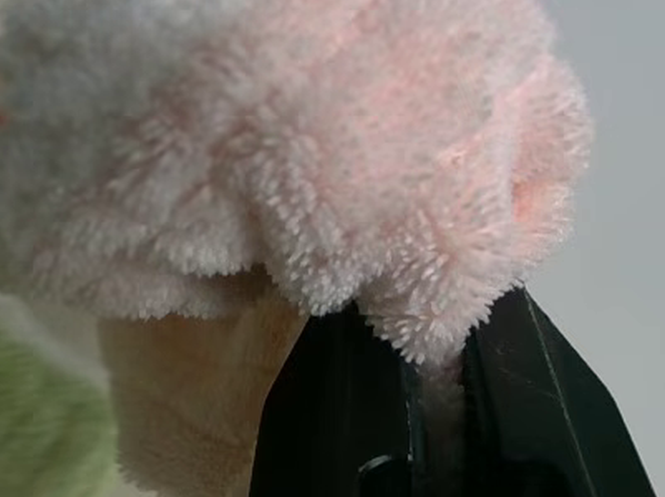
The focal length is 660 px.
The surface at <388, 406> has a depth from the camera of 6.2 centimetres.
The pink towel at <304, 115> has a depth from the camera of 5.9 centimetres.
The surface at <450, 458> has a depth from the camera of 6.7 centimetres.
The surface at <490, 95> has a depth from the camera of 6.5 centimetres.
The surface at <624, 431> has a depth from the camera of 6.5 centimetres.
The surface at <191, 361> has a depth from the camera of 10.6 centimetres.
